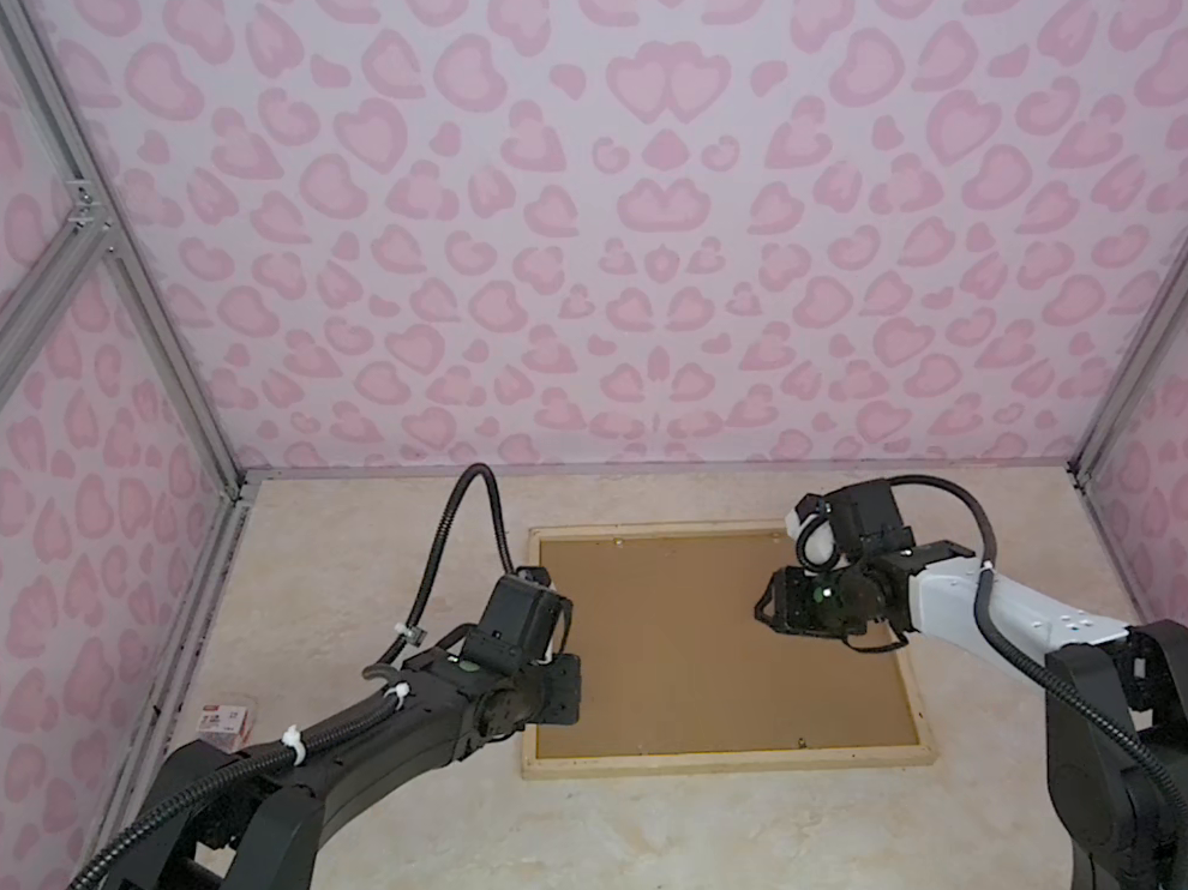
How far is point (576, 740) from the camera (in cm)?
95.5
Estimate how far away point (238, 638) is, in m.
1.063
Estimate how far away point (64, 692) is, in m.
0.918
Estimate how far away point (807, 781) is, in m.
0.944
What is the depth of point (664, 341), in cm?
111.1
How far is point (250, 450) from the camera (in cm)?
124.6
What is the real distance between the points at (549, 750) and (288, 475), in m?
0.575
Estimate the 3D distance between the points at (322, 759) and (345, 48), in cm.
69.3
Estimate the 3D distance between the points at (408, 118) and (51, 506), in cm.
53.3
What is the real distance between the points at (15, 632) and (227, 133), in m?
0.535
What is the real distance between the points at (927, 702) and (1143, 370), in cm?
51.3
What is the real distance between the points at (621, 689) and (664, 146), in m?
0.579
